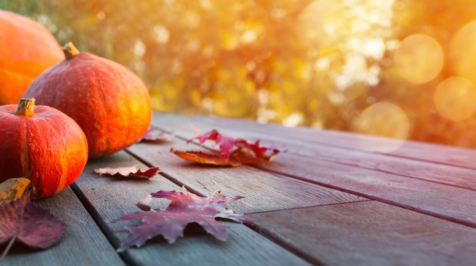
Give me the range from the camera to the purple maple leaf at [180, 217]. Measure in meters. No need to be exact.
Its depth is about 0.67 m.

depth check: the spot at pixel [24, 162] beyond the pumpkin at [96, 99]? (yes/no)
No.

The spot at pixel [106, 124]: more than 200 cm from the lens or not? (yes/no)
No.

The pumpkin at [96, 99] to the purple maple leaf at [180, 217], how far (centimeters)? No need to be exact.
Estimated: 35 cm.

